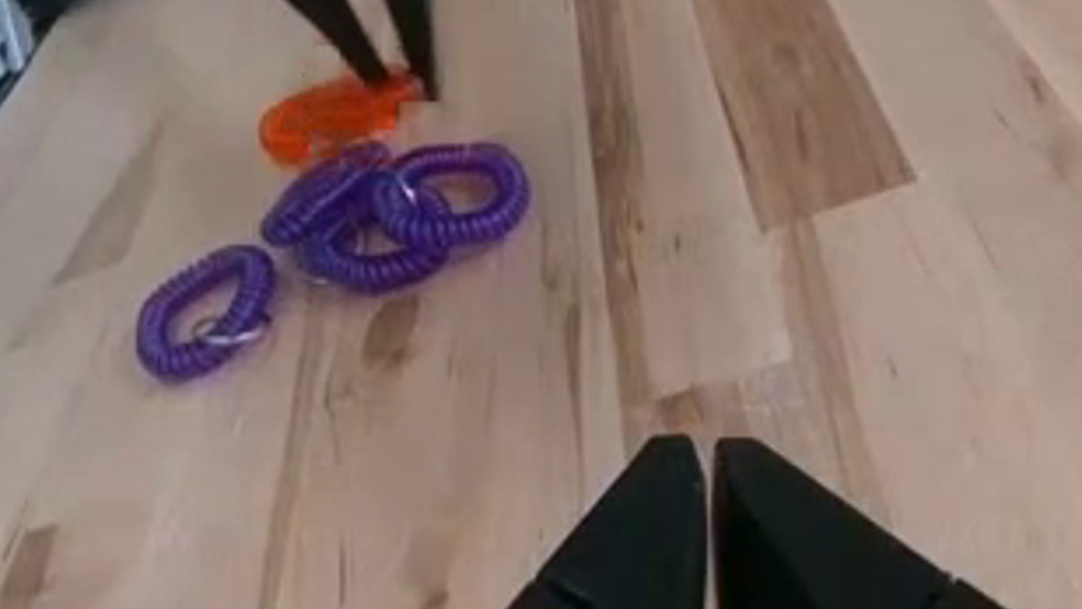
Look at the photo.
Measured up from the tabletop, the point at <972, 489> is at 0 centimetres.
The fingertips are 11 centimetres off the tabletop.
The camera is 19 centimetres above the tabletop.
